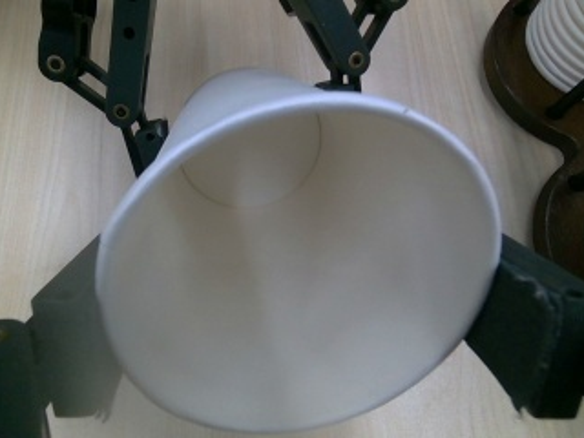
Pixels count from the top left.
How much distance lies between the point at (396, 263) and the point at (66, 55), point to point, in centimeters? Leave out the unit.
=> 11.0
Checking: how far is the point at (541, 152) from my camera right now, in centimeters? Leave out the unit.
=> 21.3
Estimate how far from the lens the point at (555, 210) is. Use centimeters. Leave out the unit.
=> 19.3
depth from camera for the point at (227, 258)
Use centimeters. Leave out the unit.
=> 12.3
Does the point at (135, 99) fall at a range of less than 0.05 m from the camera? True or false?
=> false
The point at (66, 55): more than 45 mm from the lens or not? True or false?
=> true
